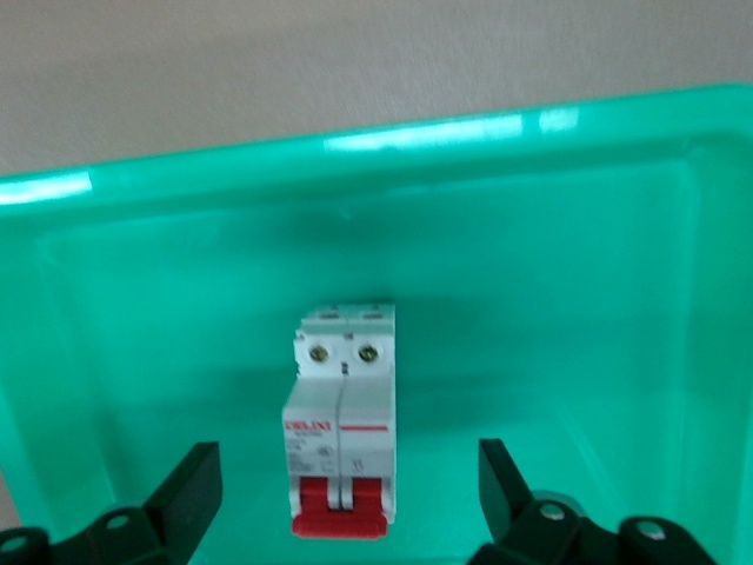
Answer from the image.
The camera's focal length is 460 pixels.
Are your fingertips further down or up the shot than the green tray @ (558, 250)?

Down

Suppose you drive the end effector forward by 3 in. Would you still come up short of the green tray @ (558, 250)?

No

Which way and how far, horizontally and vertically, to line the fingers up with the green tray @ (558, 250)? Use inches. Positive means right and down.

[+3.4, -2.8]

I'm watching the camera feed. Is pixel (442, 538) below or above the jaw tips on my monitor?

Below

